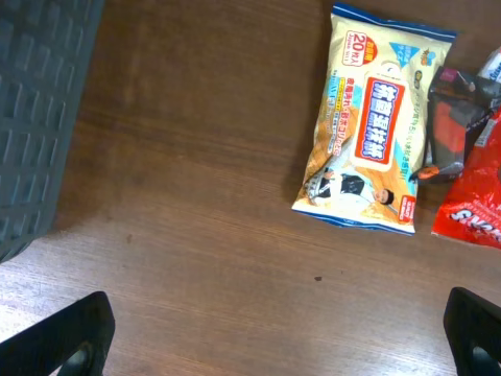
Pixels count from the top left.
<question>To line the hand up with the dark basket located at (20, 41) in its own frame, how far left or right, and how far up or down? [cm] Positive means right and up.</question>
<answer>(-19.5, 6.1)</answer>
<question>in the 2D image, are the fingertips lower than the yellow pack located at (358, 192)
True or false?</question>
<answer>true</answer>
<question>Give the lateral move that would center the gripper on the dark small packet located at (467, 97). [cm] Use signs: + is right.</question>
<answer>19.7</answer>
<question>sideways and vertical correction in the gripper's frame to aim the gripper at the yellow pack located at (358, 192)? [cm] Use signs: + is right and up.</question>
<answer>(7.9, -8.5)</answer>
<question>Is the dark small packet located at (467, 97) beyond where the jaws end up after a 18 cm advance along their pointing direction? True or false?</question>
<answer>true</answer>
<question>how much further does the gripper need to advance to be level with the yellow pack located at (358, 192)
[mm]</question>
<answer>241</answer>
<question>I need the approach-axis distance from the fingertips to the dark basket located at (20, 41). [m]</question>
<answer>0.202</answer>
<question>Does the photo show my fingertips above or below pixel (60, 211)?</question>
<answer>below</answer>
